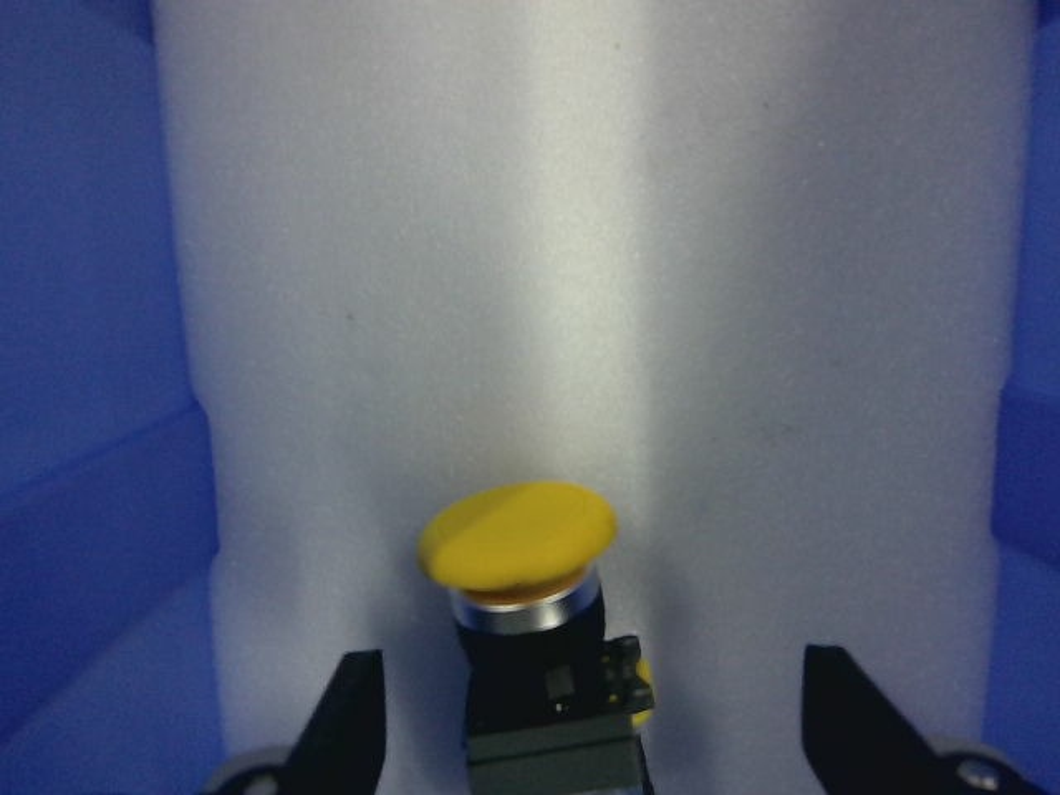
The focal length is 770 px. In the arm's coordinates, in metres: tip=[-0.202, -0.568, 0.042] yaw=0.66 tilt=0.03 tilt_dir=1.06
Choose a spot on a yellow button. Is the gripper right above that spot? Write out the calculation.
Yellow button: pixel (517, 537)
Where the gripper would land: (590, 674)
Error right in the image ≈ -0.014 m
Error up in the image ≈ 0.032 m
Image right, in the arm's axes = (cos(yaw), sin(yaw)) = (cos(0.66), sin(0.66)) = (0.790, 0.613)
Image up, in the arm's axes = (-sin(yaw), cos(yaw)) = (-0.613, 0.790)
Move = error right × image right + error up × image up = -0.014 × (0.790, 0.613) + 0.032 × (-0.613, 0.790) = (-0.031, 0.017) m
Target = tip + move = (-0.202, -0.568) + (-0.031, 0.017) = (-0.233, -0.551) m
Length of the move = √((-0.031)² + 0.017²) = 0.035 m
Lined up (within 0.02 m)? 0.035 ≥ 0.02, so no
